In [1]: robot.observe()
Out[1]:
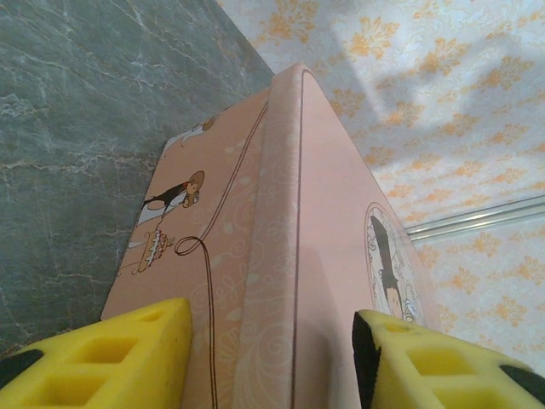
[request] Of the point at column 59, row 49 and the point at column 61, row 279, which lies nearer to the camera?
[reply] point at column 61, row 279
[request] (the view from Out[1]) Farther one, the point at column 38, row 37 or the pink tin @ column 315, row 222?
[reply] point at column 38, row 37
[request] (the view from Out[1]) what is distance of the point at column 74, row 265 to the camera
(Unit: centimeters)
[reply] 12.3
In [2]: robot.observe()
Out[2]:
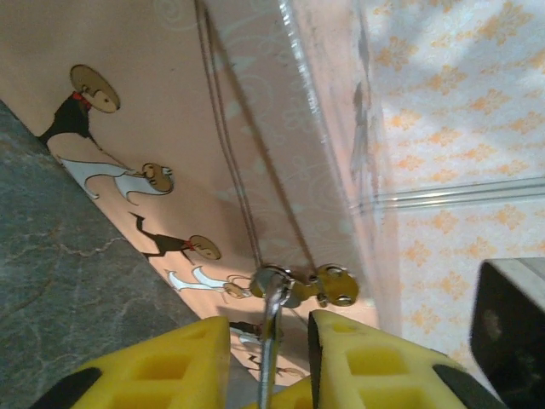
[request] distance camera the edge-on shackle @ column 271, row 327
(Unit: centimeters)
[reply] 11.3
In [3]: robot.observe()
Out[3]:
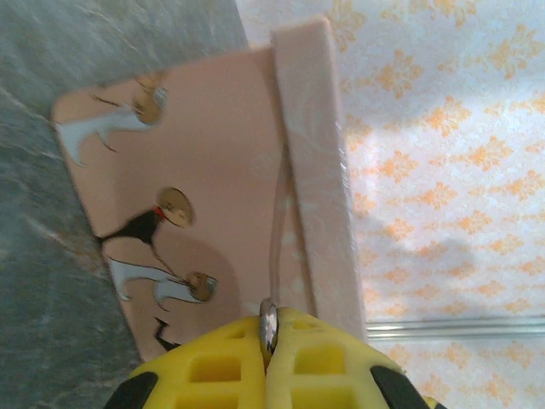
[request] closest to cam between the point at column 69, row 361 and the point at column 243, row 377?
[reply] point at column 243, row 377
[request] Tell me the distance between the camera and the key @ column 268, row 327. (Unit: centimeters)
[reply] 7.9
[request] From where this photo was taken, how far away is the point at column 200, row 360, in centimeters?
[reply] 7.0
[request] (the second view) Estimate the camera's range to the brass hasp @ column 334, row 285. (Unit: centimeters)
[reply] 11.5
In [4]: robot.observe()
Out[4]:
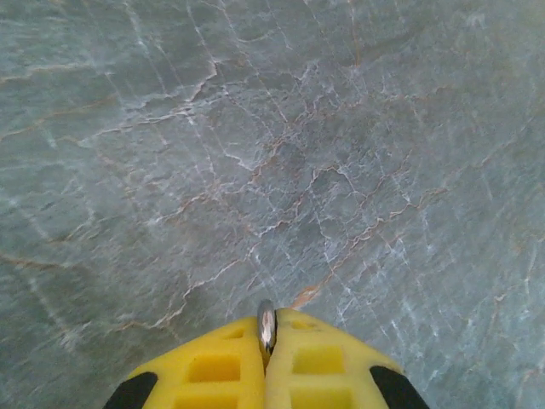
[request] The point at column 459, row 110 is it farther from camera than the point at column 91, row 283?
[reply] Yes
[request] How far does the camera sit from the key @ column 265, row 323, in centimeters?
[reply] 8.0
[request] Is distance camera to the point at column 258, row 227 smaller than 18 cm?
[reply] Yes
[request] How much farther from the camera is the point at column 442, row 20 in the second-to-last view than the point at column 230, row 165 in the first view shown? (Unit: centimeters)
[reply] 22.6
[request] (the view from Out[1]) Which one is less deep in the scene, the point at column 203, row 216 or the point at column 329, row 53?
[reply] point at column 203, row 216
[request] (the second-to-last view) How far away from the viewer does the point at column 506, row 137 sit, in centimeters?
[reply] 44.8
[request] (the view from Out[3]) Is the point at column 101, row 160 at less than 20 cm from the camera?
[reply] Yes
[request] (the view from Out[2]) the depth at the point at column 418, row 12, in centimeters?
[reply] 39.7
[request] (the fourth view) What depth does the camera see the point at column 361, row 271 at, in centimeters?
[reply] 15.5
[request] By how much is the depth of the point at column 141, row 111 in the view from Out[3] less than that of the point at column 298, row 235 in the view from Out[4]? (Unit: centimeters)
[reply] 4.2
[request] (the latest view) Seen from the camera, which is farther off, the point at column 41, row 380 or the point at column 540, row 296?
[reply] point at column 540, row 296
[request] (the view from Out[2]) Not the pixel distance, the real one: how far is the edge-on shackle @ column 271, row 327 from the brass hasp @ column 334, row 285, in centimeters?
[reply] 2.6
